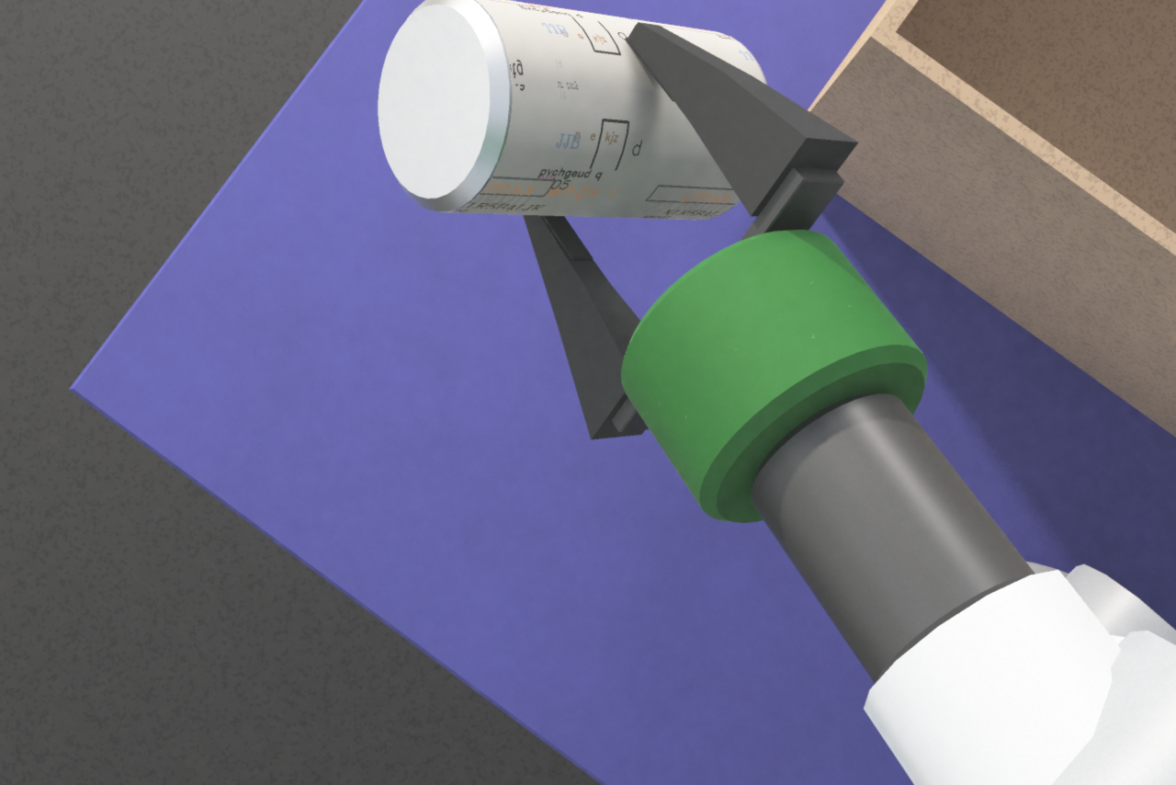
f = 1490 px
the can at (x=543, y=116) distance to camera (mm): 440
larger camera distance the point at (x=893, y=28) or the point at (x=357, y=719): point at (x=357, y=719)
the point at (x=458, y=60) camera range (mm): 441
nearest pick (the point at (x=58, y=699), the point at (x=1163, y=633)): point at (x=1163, y=633)
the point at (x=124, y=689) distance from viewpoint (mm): 1529
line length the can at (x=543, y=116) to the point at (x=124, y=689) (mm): 1246
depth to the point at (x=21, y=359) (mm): 1536
